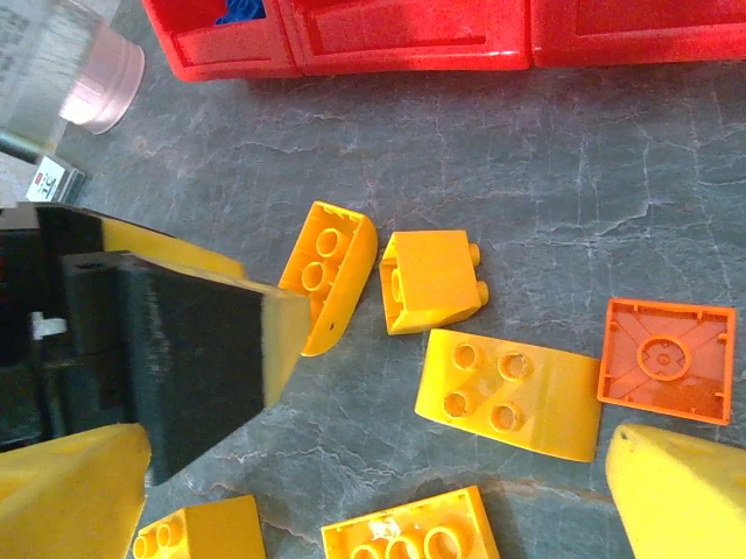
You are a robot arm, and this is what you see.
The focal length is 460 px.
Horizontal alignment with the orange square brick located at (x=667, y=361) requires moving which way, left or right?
right
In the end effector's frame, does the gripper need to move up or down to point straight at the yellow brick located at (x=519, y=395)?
down
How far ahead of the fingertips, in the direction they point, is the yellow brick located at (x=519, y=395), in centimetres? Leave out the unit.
4.3
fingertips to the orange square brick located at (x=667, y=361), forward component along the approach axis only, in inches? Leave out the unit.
1.5
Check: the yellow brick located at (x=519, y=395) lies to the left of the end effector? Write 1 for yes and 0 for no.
0
